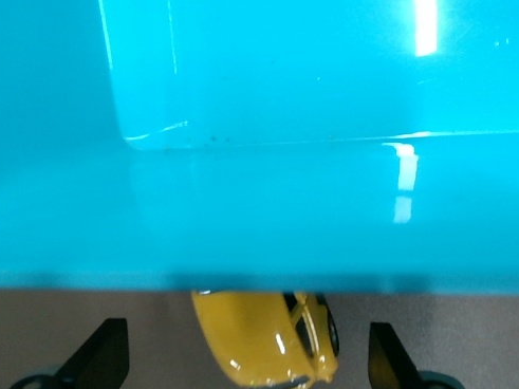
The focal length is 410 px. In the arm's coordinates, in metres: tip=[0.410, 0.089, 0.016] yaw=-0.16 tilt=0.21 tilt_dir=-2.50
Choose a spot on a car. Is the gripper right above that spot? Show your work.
Car: at (269, 343)
Going straight down, the gripper lands at: (249, 345)
Gap right in the image ≈ 0.009 m
Gap up in the image ≈ 0.006 m
Image right, in the arm's axes = (cos(yaw), sin(yaw)) = (cos(-0.16), sin(-0.16)) = (0.987, -0.159)
Image up, in the arm's axes = (-sin(yaw), cos(yaw)) = (0.159, 0.987)
Move = gap right × image right + gap up × image up = 0.009 × (0.987, -0.159) + 0.006 × (0.159, 0.987) = (0.010, 0.004) m
New position = tip + move = (0.410, 0.089) + (0.010, 0.004) = (0.420, 0.093) m
Length of the move = √(0.010² + 0.004²) = 0.011 m
Lined up (within 0.02 m)? 0.011 < 0.02, so yes
